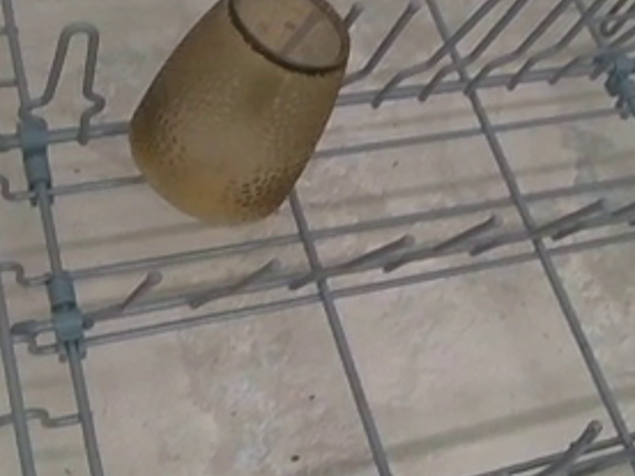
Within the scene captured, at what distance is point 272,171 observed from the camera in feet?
1.145

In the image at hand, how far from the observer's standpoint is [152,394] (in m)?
0.380

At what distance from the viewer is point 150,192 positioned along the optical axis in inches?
16.60

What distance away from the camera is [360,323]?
42.2 centimetres

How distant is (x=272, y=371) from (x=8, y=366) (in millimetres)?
133

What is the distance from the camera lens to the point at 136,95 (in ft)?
1.459

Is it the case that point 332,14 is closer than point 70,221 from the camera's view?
Yes

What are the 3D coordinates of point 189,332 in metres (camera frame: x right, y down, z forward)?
(-0.057, 0.041, 0.397)

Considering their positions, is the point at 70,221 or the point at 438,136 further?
the point at 438,136

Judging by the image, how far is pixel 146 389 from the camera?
0.380 m

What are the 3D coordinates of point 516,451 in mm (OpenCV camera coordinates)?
(88, 95, 416)

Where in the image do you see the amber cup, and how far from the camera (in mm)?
[238,97], 321 mm

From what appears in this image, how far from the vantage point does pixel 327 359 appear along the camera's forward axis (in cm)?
40.9

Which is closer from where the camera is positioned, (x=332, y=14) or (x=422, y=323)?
(x=332, y=14)

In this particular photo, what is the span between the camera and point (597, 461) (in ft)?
1.273

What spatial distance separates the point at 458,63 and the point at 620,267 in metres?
0.134

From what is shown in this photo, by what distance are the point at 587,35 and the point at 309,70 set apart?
28.7cm

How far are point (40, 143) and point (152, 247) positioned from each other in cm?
7.2
